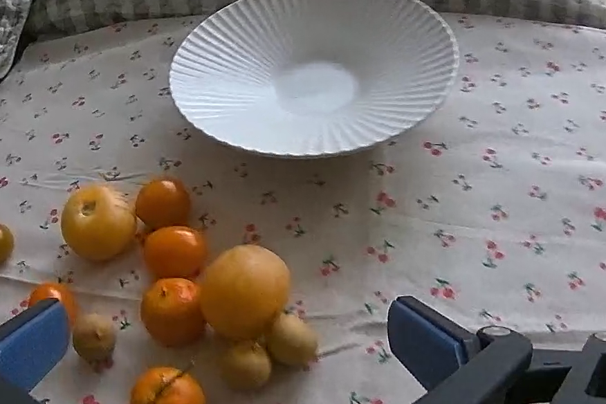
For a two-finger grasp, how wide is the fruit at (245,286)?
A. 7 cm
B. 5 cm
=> B.
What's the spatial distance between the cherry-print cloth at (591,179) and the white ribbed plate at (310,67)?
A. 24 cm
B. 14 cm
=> A.
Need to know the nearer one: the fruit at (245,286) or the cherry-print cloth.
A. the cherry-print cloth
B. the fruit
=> B.
